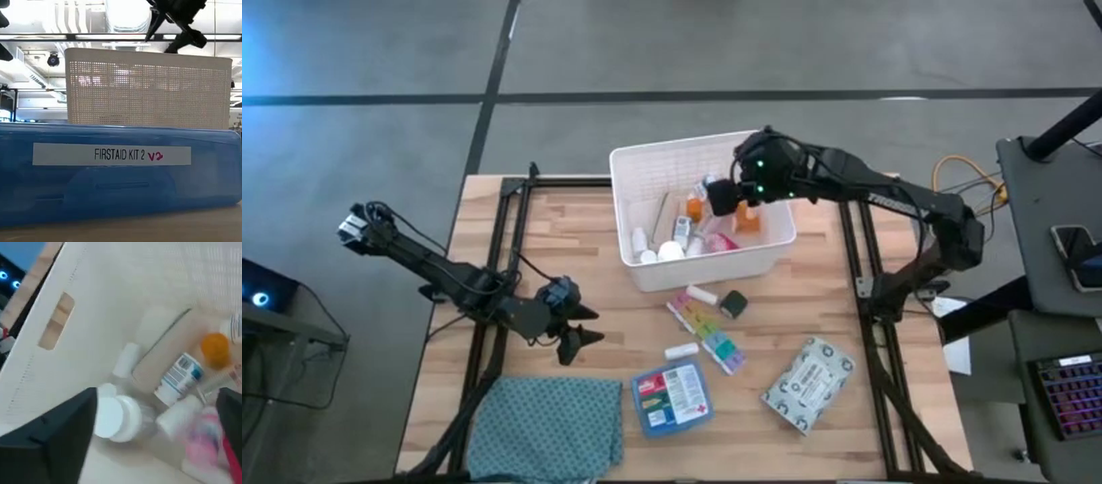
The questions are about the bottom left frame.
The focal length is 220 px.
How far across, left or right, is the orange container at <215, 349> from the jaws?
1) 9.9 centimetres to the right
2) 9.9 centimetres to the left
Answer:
1
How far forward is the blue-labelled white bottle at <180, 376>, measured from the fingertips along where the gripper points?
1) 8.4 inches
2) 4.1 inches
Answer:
1
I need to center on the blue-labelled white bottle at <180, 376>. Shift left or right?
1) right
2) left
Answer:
1
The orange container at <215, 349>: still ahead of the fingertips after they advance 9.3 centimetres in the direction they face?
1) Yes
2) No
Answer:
1
